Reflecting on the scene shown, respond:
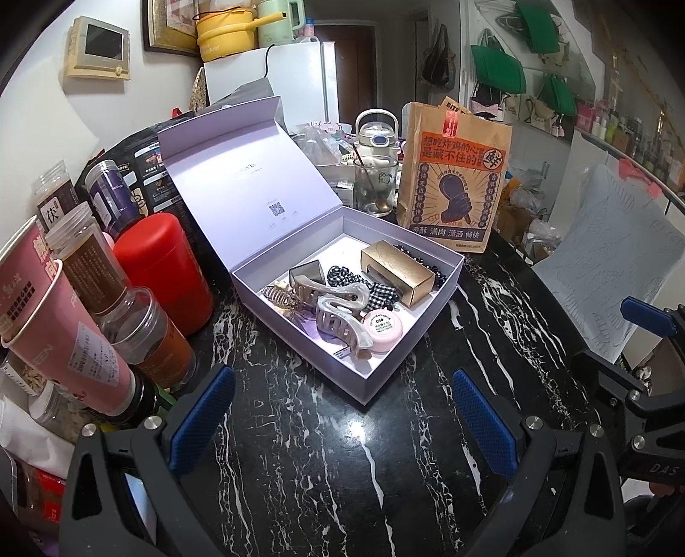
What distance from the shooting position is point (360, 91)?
2.991 meters

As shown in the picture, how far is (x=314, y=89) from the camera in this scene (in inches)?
31.63

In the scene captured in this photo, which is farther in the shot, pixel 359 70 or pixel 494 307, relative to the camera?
pixel 359 70

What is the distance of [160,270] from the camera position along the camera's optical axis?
0.245m

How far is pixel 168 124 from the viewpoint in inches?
11.62

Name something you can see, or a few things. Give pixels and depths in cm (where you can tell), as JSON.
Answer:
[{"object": "brown paper bag", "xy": [454, 172], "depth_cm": 32.9}, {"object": "glass", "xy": [377, 188]}, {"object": "checked scrunchie", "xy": [377, 291], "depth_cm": 33.8}, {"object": "pink round tin", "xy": [382, 330], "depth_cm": 28.9}, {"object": "gold carton", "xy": [396, 272], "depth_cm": 33.1}, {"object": "lilac box", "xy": [389, 366], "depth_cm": 25.2}]

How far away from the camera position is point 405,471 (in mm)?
200

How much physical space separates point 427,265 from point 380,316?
0.119 metres

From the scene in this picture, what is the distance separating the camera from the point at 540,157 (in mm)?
1508

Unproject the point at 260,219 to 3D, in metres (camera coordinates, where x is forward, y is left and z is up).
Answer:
(0.355, 0.115, 0.102)

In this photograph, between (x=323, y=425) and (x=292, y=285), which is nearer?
(x=323, y=425)

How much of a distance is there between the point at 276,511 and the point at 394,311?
0.891ft

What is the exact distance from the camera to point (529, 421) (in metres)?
0.062

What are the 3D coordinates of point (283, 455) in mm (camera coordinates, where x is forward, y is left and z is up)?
(217, 57, -162)

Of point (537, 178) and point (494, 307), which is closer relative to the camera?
point (494, 307)

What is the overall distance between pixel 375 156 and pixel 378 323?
386 millimetres

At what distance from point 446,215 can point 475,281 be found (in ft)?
0.369

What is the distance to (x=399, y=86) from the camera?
2.513m
